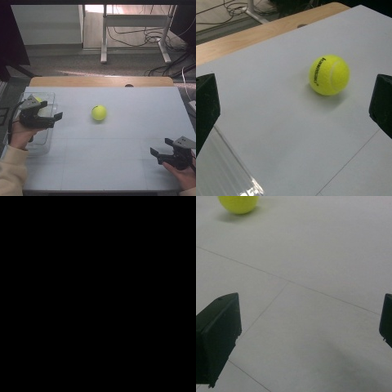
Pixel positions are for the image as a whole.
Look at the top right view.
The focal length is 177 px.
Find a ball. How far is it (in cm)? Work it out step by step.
Position in the image: (329, 75)
Edges: (309, 75), (349, 75)
Apparent span = 349 - 309 = 40 px
Real span: about 6.1 cm
Depth = focal length * real span / apparent span = 177 * 6.1 / 40 = 27.0 cm
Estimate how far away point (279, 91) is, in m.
0.305
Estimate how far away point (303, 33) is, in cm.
44.7
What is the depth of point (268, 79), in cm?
32.3
